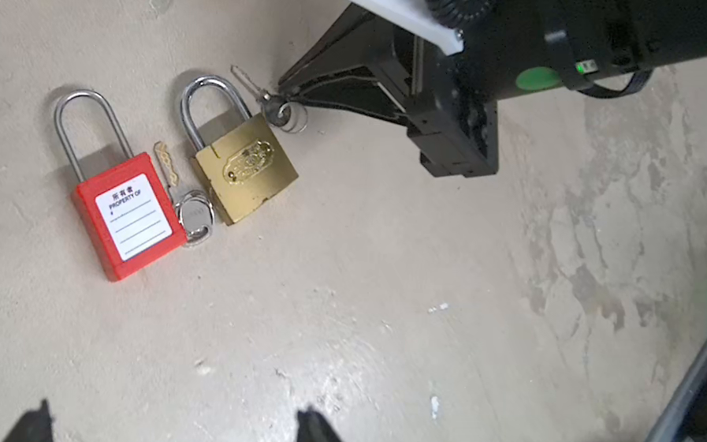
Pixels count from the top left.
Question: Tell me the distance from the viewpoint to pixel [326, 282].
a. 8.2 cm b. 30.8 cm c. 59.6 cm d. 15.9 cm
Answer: b. 30.8 cm

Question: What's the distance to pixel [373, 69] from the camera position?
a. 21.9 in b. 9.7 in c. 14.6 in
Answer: b. 9.7 in

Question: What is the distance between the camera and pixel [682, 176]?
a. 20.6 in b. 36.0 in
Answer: a. 20.6 in

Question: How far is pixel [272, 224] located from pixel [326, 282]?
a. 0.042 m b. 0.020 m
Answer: a. 0.042 m

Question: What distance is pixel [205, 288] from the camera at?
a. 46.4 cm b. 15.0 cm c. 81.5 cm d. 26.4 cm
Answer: d. 26.4 cm

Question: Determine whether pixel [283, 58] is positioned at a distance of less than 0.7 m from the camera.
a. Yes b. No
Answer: a. Yes

